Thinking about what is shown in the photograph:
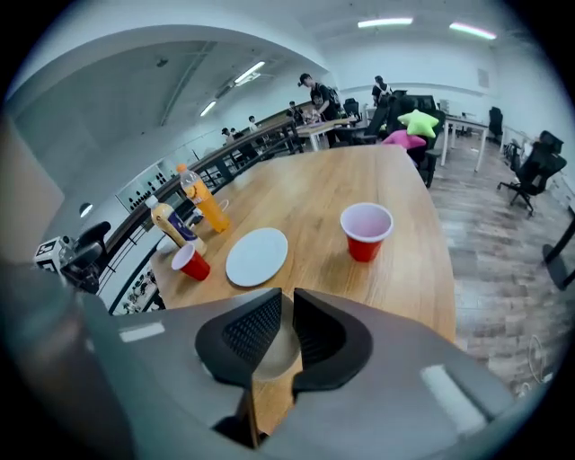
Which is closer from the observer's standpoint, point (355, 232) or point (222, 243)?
point (355, 232)

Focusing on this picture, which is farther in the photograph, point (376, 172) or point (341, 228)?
point (376, 172)

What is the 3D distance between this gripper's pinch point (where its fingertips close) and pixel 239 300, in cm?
3.3

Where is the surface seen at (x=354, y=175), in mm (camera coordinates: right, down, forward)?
(235, -173, 430)

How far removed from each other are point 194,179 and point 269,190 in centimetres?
29.8

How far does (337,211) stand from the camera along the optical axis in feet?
1.083

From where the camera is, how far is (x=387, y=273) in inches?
7.22

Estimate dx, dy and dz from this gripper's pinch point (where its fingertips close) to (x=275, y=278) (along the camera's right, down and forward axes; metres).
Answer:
(-0.015, 0.050, 0.147)

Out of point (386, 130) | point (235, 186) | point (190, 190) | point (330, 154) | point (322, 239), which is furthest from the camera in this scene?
point (386, 130)

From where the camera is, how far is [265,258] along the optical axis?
0.969 ft

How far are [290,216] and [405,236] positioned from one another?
0.280 metres

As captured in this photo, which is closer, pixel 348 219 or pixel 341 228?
pixel 348 219

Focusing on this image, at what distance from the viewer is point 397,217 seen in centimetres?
24.9

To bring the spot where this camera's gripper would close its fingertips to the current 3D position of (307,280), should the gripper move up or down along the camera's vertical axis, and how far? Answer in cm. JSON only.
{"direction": "down", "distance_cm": 4.5}

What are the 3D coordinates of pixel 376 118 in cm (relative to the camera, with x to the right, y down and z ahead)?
(115.5, -137.8, 128.4)

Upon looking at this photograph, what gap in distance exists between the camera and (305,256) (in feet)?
0.883

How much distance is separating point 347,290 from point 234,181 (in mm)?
918

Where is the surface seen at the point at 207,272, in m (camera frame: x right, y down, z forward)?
(-0.205, 0.123, 0.315)

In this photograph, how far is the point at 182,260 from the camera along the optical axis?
0.950ft

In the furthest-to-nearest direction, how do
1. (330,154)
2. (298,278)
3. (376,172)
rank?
(330,154), (376,172), (298,278)

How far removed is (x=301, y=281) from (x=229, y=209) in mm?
461

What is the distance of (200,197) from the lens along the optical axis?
36.0cm

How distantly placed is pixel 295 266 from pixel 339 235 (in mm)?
112

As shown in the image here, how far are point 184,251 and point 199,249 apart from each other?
0.216 ft

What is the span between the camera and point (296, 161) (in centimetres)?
75.6

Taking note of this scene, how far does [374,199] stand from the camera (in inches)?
12.38

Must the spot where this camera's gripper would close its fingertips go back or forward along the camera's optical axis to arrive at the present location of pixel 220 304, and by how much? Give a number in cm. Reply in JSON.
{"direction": "back", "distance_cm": 2.9}
